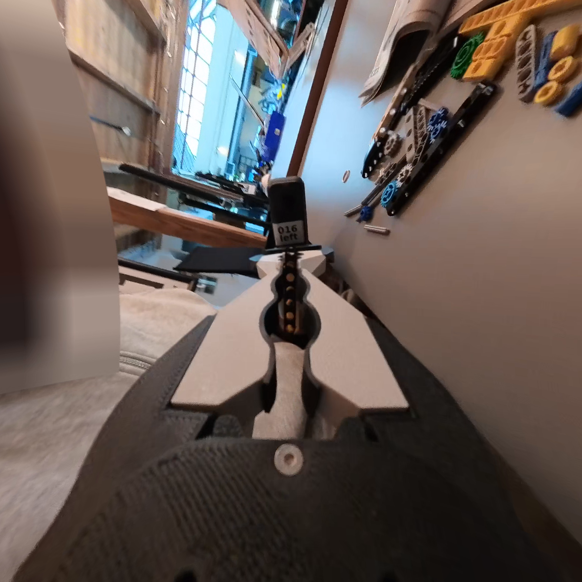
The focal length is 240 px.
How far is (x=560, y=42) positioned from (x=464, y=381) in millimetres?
145

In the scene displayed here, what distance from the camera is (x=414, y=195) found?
177 mm

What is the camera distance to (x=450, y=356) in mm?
121

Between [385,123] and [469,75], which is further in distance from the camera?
[385,123]

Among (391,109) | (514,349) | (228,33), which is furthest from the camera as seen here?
(228,33)

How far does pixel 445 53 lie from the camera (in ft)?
0.559

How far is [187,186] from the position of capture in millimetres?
773

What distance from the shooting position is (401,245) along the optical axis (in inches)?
7.05

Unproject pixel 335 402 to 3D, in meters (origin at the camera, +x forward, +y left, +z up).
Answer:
(0.067, -0.012, -0.031)

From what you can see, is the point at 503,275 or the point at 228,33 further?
the point at 228,33

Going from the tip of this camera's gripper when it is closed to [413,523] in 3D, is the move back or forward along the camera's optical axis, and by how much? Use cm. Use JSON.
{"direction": "back", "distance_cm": 11.1}

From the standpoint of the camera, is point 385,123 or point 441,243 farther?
point 385,123

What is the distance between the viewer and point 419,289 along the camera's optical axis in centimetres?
15.1

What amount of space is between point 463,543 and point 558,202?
0.387ft

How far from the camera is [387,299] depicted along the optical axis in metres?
0.180

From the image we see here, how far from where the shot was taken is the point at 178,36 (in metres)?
4.765

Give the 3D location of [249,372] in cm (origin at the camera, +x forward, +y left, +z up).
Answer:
(7.2, 1.2, -2.4)

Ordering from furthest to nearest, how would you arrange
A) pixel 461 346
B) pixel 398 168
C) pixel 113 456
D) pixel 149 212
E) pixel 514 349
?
pixel 149 212 → pixel 398 168 → pixel 461 346 → pixel 514 349 → pixel 113 456

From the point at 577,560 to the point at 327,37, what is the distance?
0.938 m

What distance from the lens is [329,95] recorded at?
1.847ft

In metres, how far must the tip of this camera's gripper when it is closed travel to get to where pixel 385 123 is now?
0.197

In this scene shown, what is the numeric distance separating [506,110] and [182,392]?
0.191 meters

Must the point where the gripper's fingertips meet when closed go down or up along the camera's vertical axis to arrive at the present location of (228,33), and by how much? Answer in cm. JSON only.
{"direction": "up", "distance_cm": 501.8}

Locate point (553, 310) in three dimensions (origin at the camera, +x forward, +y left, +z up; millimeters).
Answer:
(87, -93, -7)

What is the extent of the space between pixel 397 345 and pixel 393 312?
0.095 m

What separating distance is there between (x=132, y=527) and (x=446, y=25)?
0.289 m

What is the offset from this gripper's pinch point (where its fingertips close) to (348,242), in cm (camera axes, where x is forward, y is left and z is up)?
(11.8, -6.4, 3.9)
